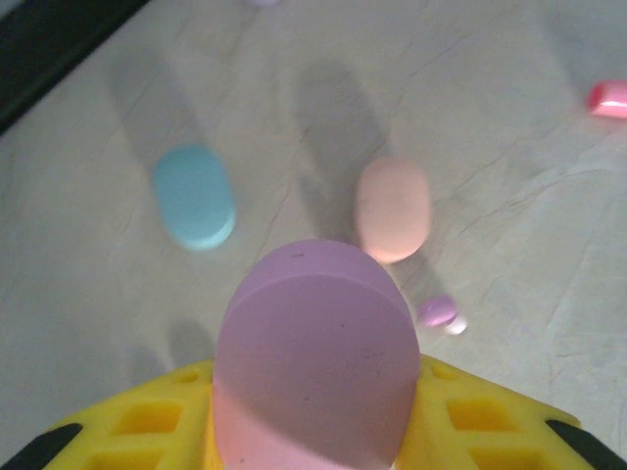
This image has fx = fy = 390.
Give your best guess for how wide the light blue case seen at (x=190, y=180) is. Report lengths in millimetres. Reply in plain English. Measured across, the light blue case seen at (x=190, y=180) comes to 40 millimetres.
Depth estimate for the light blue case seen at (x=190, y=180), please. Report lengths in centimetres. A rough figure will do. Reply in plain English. The z-distance from the camera to the light blue case seen at (x=190, y=180) is 21 centimetres.
